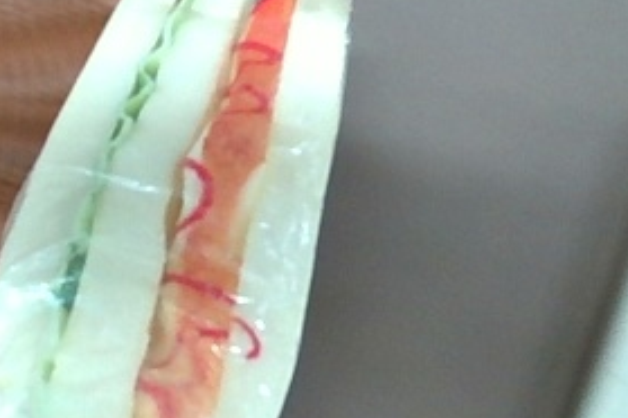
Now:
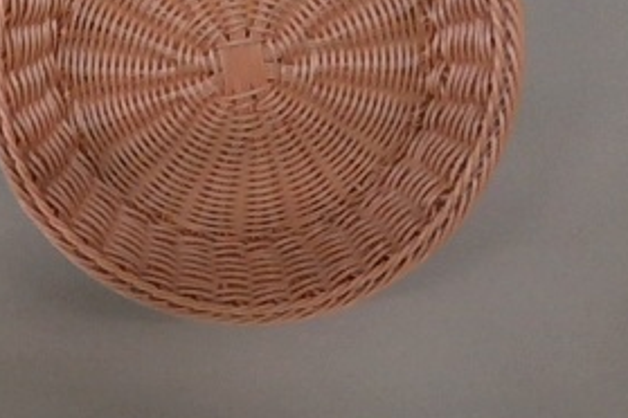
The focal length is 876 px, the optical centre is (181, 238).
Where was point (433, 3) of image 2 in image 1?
hidden
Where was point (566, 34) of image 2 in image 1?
[356, 225]
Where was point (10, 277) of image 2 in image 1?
out of view
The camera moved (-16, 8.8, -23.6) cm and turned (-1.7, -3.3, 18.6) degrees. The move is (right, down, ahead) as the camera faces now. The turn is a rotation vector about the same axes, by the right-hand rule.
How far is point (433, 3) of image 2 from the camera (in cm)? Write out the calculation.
In image 1: hidden, so can't triangulate
Depth by eye ~ 49.4 cm
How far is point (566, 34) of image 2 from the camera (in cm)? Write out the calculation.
In image 1: (356, 225)
Lens distortion: small
With the camera's turn undone = (356, 225) rotated by (1.7, 3.3, -18.6) degrees = (391, 135)
Disparity in x = 391 - 566 = -175 px
Pixels from centre = 391 - 181 = 210 px
Depth = (focal length * move right - pixels from centre * move ahead) / disparity = (876 * (-16) - 210 * (-23.6)) / (-175) = (-14016 - (-4956)) / (-175) = -9060 / (-175) = 51.8 cm
